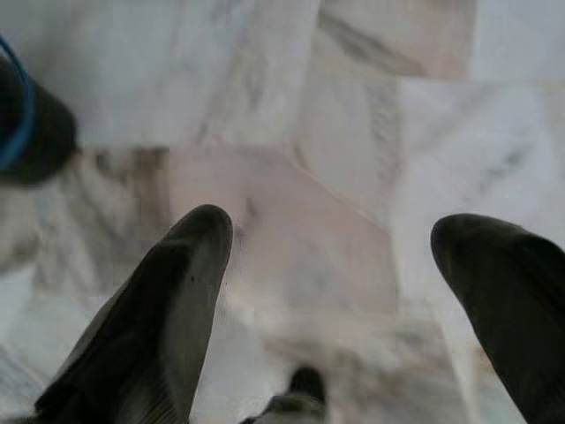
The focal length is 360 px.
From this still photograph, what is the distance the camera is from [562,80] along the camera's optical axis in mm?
766

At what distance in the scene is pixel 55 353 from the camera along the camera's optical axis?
0.696 meters

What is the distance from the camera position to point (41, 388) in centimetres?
68.7

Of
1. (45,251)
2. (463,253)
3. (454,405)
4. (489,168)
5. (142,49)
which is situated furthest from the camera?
(142,49)

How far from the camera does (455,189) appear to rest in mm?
666

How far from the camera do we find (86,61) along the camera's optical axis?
2.824 feet

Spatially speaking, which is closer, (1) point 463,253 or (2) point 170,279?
(2) point 170,279

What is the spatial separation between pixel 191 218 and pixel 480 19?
951 mm

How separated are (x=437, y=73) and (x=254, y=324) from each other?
639 millimetres

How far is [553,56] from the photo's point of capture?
2.573ft

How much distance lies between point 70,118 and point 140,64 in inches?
8.20

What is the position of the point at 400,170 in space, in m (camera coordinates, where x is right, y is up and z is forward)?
(0.224, 0.081, 0.683)

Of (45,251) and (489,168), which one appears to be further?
(45,251)

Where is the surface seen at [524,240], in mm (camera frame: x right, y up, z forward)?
(48, -6, 71)

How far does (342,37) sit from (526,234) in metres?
0.803

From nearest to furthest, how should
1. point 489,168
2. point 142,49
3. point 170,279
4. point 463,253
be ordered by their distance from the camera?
point 170,279, point 463,253, point 489,168, point 142,49

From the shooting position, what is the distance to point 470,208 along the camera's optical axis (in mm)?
655

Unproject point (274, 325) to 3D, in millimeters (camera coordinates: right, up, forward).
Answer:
(-16, -207, 652)

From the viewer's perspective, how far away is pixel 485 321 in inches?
3.17

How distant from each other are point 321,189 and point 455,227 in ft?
1.973

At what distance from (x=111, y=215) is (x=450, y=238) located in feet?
2.583

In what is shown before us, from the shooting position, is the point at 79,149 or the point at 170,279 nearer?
the point at 170,279

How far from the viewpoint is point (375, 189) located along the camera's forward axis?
67.9 cm
